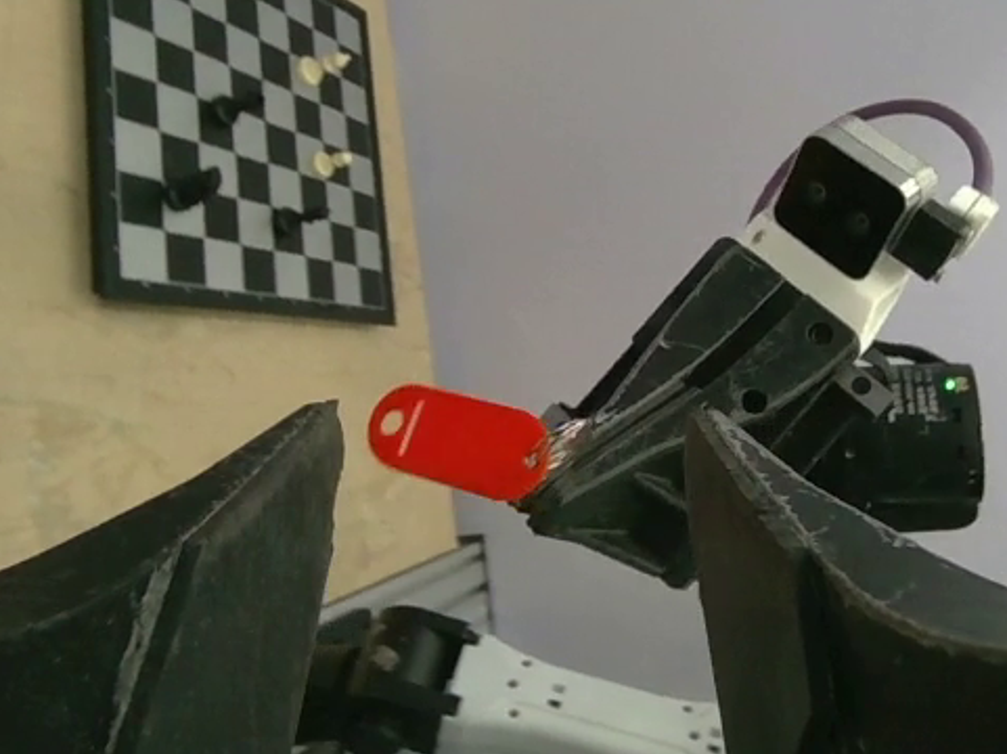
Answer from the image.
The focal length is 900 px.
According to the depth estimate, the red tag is 217 millimetres from the camera.
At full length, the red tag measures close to 44 millimetres.
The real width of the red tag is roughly 22 millimetres.
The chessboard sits 693 millimetres from the camera.
